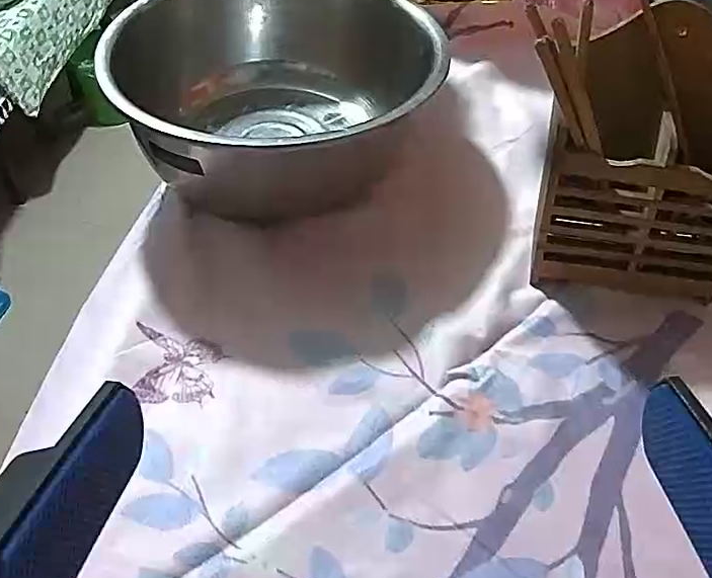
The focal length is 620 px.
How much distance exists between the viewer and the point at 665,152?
1.074ft

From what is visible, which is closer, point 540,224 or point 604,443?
point 604,443

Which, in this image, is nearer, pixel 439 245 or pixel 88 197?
pixel 439 245

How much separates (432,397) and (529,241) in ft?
0.502

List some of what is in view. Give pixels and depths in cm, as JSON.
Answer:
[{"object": "steel bowl", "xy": [277, 86], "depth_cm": 56.9}, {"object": "brown slatted utensil holder", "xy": [646, 213], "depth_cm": 36.0}]

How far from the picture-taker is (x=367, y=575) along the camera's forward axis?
31.1 centimetres

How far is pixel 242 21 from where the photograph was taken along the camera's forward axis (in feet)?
1.774

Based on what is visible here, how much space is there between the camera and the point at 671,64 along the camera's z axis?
0.334 meters

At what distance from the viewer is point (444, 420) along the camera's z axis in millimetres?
369

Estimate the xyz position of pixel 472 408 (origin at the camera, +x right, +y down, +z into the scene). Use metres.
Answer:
(0.070, 0.074, 0.372)

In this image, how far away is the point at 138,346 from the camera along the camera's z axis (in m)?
0.406

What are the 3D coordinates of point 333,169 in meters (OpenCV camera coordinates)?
(-0.016, -0.081, 0.421)

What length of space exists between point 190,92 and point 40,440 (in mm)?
332

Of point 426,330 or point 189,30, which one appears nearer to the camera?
point 426,330

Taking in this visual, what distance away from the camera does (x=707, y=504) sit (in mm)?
88

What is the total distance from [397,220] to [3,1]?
151.1 cm

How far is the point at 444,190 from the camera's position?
49.7 centimetres

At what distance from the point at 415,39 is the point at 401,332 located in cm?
25.0
